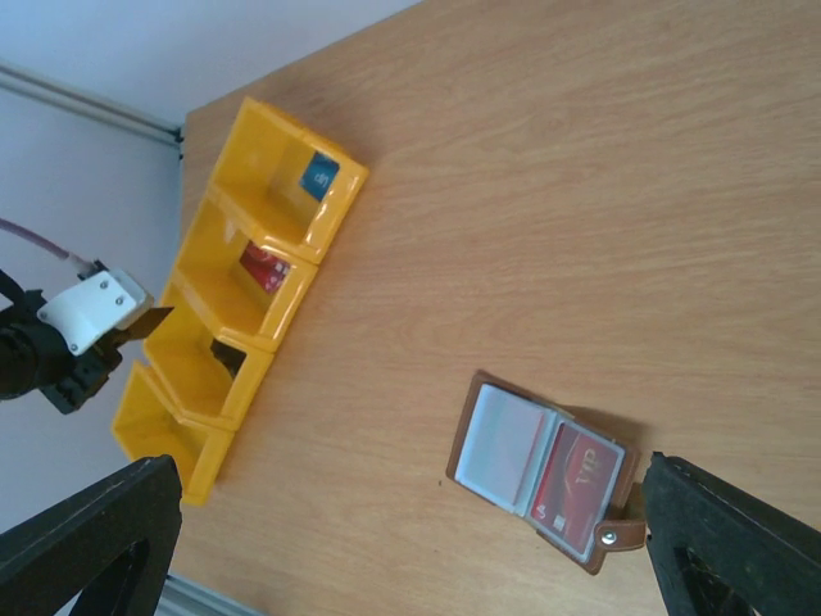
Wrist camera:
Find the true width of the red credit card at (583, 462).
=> Approximately 5.2 cm.
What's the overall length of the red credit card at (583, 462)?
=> Approximately 8.7 cm.
